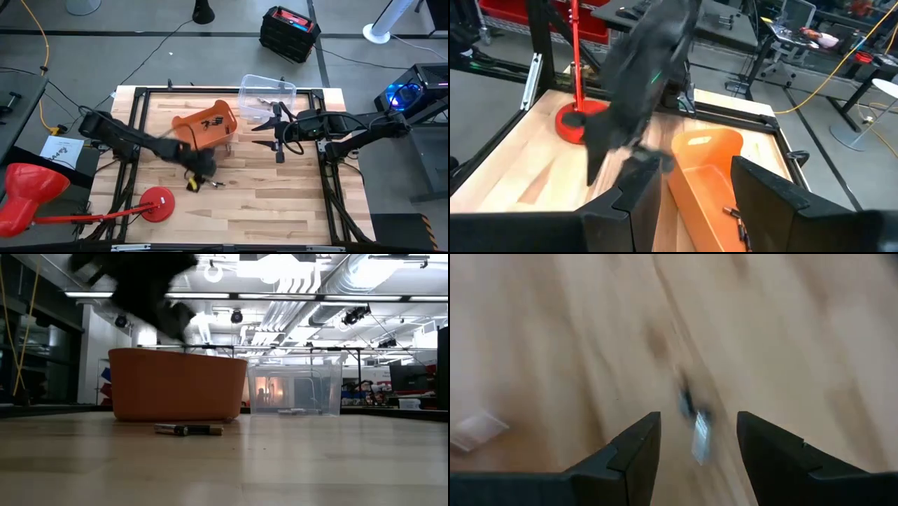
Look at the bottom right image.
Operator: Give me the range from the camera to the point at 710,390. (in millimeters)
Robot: 218 mm
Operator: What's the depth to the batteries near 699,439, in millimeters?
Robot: 206 mm
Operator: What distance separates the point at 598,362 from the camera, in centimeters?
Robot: 22.6 cm
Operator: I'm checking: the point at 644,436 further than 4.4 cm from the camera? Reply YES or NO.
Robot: YES
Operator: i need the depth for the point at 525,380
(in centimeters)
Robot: 22.2 cm
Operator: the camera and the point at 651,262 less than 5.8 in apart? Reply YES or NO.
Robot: NO
